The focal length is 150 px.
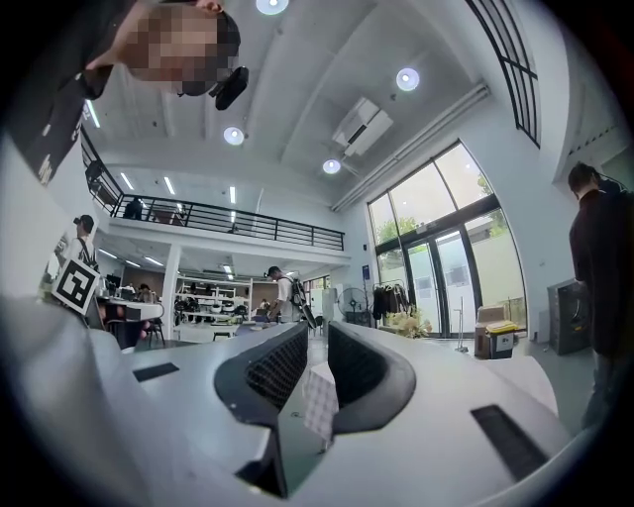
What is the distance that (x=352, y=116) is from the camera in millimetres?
2831

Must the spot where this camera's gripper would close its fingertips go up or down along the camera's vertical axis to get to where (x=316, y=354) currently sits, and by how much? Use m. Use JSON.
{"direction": "down", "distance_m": 2.141}

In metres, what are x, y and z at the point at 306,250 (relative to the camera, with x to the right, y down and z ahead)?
(-0.294, 0.031, 4.407)

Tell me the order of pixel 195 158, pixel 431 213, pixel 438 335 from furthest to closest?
1. pixel 195 158
2. pixel 431 213
3. pixel 438 335

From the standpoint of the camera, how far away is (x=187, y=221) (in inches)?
124.33

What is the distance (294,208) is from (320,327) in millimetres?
4507

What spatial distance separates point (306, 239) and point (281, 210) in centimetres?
126.2

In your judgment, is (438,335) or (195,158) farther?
(195,158)

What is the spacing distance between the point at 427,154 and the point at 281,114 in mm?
4154

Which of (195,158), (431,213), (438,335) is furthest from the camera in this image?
(195,158)

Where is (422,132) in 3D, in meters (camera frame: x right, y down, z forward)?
(2.532, -2.794, 2.551)

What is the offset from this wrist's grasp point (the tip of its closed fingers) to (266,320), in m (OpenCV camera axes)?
(-0.965, 1.350, 2.577)

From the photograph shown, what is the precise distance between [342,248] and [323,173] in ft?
9.603

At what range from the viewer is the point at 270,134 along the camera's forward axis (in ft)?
12.892

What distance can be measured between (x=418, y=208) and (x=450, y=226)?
98.5 centimetres

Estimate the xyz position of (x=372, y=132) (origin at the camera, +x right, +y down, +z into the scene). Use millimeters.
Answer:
(1446, -2996, 3105)

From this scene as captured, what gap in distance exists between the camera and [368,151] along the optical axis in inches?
165.56

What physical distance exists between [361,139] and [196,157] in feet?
16.888

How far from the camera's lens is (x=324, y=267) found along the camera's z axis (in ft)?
20.335

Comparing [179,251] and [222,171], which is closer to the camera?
[179,251]

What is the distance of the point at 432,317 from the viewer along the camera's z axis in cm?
271.3

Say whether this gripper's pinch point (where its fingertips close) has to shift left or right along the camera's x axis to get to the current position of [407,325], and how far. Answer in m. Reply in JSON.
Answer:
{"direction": "right", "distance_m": 0.502}

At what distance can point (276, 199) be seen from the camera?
4842 millimetres

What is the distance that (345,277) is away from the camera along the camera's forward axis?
16.774 ft

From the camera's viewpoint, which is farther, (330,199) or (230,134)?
(330,199)

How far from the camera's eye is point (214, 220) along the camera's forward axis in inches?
145.38

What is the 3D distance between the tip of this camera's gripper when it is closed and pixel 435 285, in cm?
391.4
